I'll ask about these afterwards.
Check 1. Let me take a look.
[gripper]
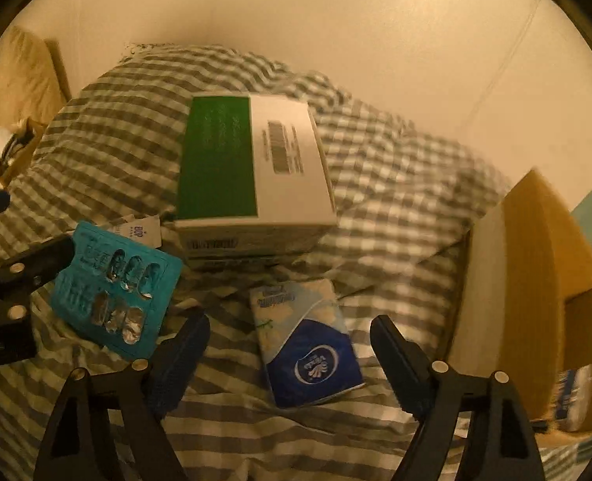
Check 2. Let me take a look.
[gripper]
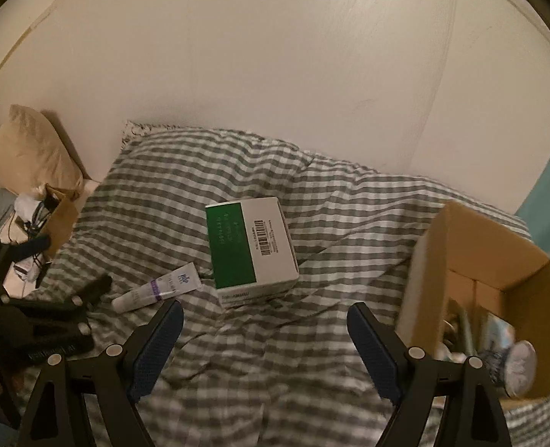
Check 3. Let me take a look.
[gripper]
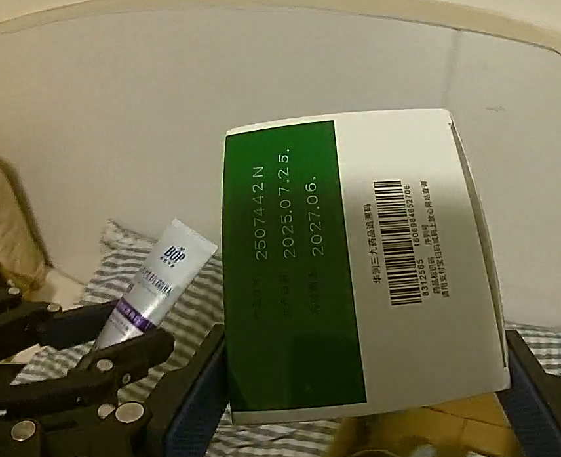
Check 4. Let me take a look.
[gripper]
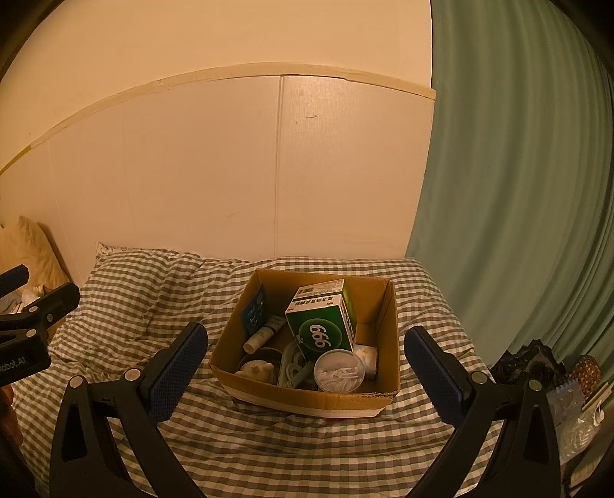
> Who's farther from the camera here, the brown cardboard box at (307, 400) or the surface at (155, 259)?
surface at (155, 259)
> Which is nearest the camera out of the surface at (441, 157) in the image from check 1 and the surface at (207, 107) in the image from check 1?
surface at (207, 107) in the image from check 1
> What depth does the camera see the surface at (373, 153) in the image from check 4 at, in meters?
0.437
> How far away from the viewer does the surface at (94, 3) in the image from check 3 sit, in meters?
0.534
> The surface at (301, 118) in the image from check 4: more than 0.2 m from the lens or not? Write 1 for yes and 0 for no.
1
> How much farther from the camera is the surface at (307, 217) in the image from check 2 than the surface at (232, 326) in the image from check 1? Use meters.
0.173
